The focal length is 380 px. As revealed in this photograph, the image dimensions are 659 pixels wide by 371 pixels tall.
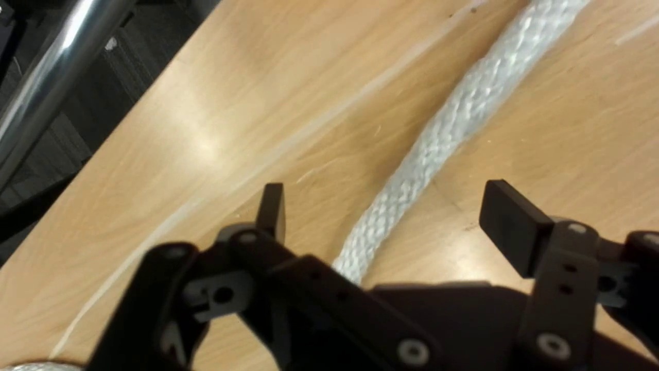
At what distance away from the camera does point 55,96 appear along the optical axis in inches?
8.40

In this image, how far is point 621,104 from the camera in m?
0.158

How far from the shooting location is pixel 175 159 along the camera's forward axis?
0.205 metres

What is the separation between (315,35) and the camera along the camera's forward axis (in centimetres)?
16.6

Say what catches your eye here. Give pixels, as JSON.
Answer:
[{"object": "rope", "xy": [455, 121]}]

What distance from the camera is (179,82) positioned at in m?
0.186

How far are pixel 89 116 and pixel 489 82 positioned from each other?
1302mm

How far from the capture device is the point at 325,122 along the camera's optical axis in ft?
0.599

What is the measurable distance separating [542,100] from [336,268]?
130 mm

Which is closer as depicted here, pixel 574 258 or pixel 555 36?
pixel 574 258

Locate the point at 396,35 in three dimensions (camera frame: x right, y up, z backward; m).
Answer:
(0.028, 0.064, -0.161)

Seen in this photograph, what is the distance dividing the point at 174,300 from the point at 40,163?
4.916 feet

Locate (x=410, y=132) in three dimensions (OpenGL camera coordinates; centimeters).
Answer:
(3.7, 2.6, -17.8)

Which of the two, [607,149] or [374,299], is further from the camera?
[607,149]

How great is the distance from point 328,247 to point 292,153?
0.059 m

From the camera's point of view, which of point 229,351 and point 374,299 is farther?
point 229,351

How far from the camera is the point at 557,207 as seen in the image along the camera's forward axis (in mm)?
182

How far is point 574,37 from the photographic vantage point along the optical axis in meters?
0.150
